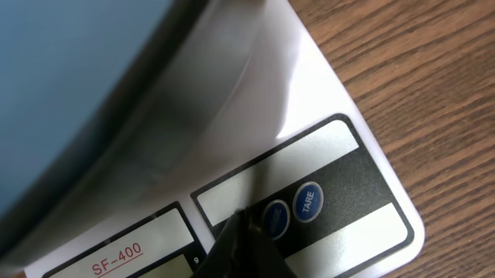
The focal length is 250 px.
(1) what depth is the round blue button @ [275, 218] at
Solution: 9.7 cm
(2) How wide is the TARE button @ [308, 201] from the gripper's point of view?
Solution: 1.1 cm
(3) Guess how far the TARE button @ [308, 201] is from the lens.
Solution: 9.6 cm
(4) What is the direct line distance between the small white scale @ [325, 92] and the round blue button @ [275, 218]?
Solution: 5.3 cm
